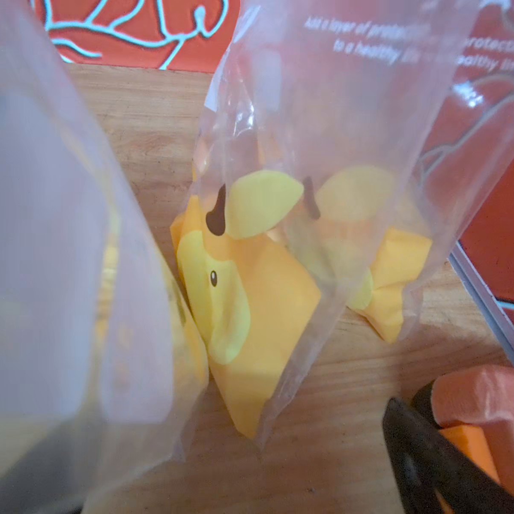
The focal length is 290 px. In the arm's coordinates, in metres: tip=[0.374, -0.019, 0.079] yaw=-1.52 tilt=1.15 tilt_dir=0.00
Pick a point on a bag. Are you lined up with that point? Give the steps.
Bag: pixel (282, 236)
Going straight down, the gripper lands at: (228, 444)
Gap right in the picture ≈ 0.009 m
Gap up in the picture ≈ 0.047 m
Picture right, in the arm's axes = (cos(yaw), sin(yaw)) = (cos(-1.52), sin(-1.52)) = (0.051, -0.999)
Picture up, in the arm's axes = (-sin(yaw), cos(yaw)) = (0.999, 0.051)
Move = gap right × picture right + gap up × picture up = 0.009 × (0.051, -0.999) + 0.047 × (0.999, 0.051) = (0.047, -0.007) m
Target = tip + move = (0.374, -0.019) + (0.047, -0.007) = (0.421, -0.026) m
Length of the move = √(0.047² + (-0.007)²) = 0.048 m
Lined up (within 0.02 m)? 0.048 ≥ 0.02, so no
